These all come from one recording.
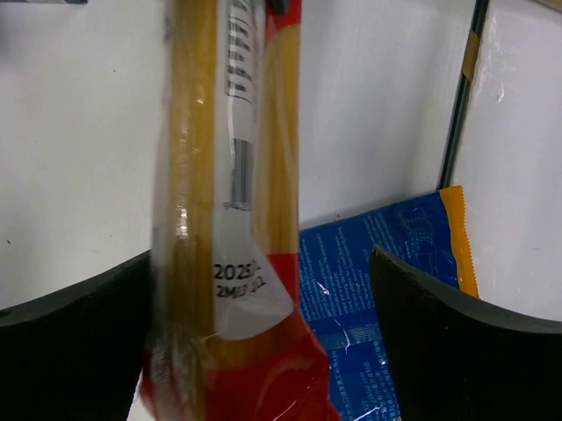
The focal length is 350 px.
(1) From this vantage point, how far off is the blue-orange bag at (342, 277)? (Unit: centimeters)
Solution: 26.5
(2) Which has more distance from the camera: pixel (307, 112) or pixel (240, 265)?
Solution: pixel (307, 112)
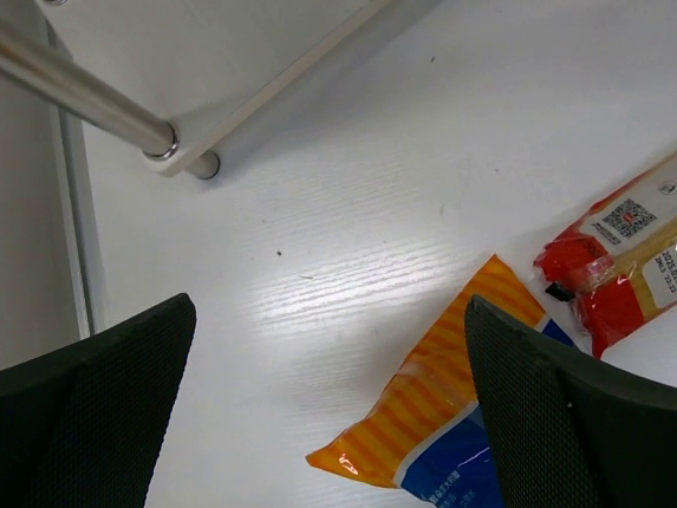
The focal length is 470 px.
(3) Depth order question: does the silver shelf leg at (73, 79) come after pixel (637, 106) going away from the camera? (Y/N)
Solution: N
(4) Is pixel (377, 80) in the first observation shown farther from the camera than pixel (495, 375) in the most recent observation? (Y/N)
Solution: Y
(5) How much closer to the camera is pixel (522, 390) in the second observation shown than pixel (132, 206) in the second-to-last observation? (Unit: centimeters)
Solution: 22.5
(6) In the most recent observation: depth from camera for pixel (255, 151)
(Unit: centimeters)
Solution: 38.1
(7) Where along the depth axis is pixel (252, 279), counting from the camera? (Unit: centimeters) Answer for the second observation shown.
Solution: 37.1
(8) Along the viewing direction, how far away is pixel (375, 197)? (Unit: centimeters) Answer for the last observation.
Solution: 35.8
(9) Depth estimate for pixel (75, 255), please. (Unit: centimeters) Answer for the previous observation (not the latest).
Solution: 32.7
